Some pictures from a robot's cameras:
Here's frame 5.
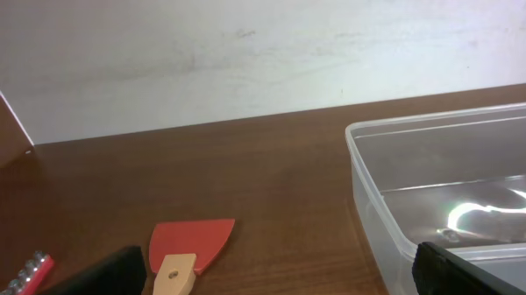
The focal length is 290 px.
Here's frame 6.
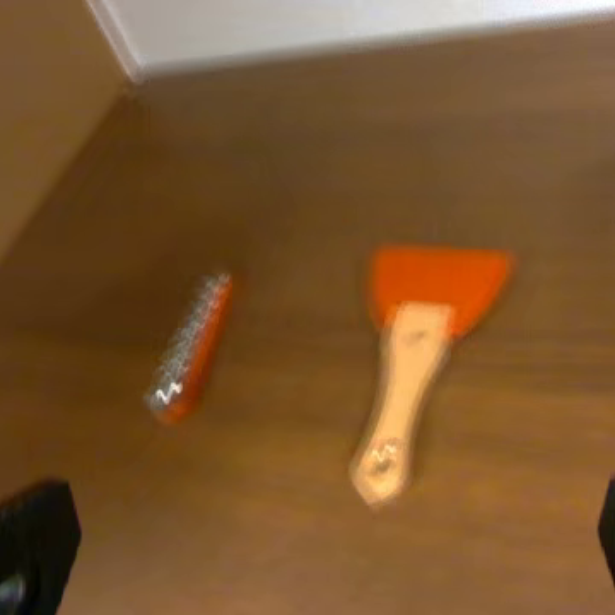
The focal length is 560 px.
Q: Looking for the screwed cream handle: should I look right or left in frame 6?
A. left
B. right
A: B
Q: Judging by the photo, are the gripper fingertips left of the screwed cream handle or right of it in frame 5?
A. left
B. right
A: B
